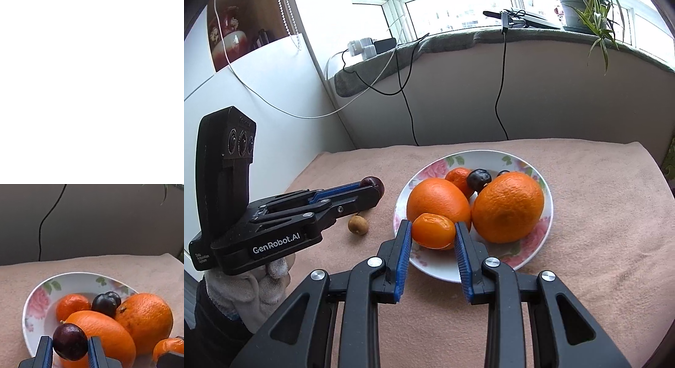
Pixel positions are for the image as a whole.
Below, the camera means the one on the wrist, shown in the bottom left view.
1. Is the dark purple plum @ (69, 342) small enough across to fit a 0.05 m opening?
Yep.
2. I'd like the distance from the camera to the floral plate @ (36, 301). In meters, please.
I'd estimate 0.226 m.
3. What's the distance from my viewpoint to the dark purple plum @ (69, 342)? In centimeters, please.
11.5 cm, roughly.
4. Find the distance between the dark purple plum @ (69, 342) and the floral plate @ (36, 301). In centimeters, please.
Estimated: 11.8 cm.
